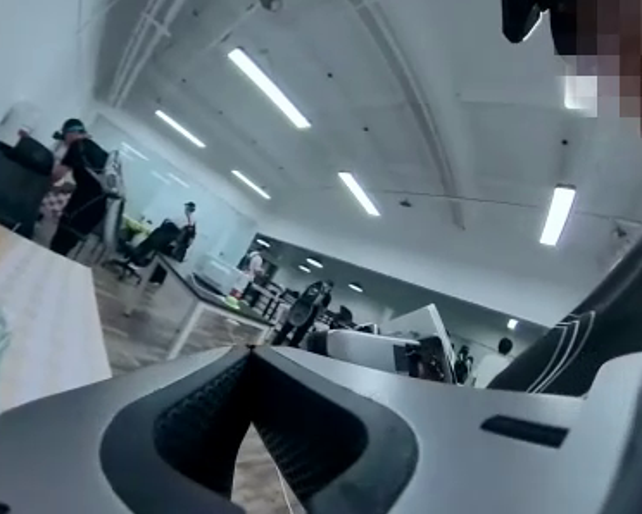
Can you measure the surface at (297, 225) to the surface at (432, 226) (meters)? Answer in JSON.

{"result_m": 2.51}

Tell me if the surface at (468, 97) is nearer to the camera than 1.6 metres. Answer in JSON.

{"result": false}

In this picture, how far from the camera is the surface at (183, 7) (meters)? Answer in JSON.

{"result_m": 2.11}

For this image, is the surface at (42, 169) less than 2 metres away from the camera? Answer in JSON.

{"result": true}

Given the surface at (297, 225) and the surface at (415, 112), return the one closer to the camera. Answer in JSON.

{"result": "surface at (415, 112)"}

how far apart the surface at (415, 112) and the surface at (468, 97)
Measure in meters. Answer in JSON.

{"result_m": 0.58}

